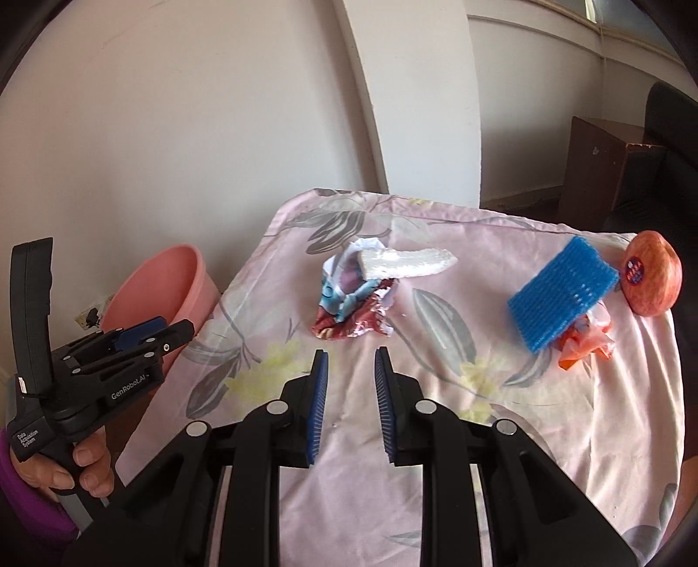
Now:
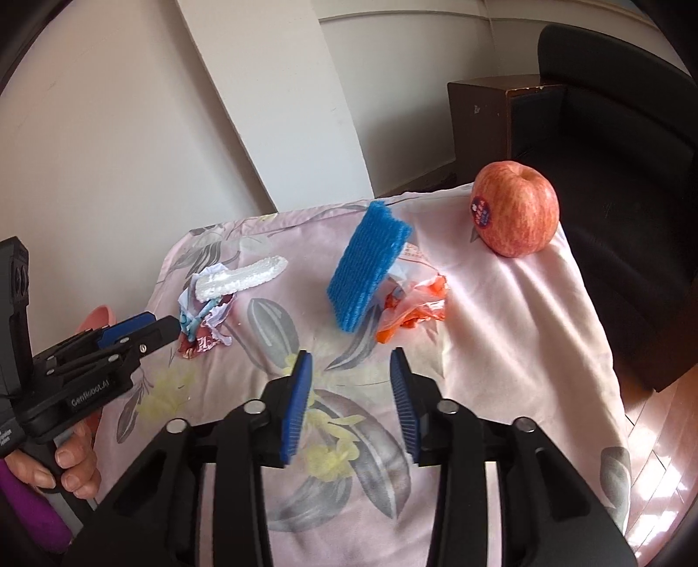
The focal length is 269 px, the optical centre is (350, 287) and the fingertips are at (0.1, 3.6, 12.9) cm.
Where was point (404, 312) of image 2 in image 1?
[589, 347]
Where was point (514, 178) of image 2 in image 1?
[665, 253]
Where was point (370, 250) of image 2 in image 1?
[576, 283]
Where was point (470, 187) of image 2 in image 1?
[616, 240]
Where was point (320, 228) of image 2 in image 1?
[486, 233]
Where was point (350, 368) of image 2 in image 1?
[526, 387]
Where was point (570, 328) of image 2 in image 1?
[668, 386]
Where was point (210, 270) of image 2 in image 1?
[366, 243]
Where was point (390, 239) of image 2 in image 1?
[600, 280]
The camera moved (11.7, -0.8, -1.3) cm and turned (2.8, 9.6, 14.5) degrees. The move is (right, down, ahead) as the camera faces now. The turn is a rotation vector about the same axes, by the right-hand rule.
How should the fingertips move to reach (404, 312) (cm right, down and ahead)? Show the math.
Same point in image 1: (589, 347)
Lens distortion: too large to triangulate
Estimated depth: about 16.8 cm
Right of the camera = (x - centre x) * depth / focal length = (404 - 350) * 16.8 / 269 = 3.4 cm
Down from the camera = (y - centre y) * depth / focal length = (312 - 287) * 16.8 / 269 = 1.6 cm
From the fingertips = (right, down, depth) - fingertips = (3.4, 1.6, 16.8) - (0.1, 3.6, 12.9) = (3.3, -2.0, 3.9) cm
Between the fingers? no
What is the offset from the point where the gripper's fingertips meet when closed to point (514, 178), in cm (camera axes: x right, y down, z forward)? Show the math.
Same point in image 1: (665, 253)
Lens distortion: too large to triangulate
Estimated depth: about 16.4 cm
Right of the camera: about 12.4 cm
Down from the camera: about -8.3 cm
From the fingertips = (right, down, depth) - fingertips = (12.4, -8.3, 16.4) - (0.1, 3.6, 12.9) = (12.3, -11.9, 3.5) cm
Between the fingers? no
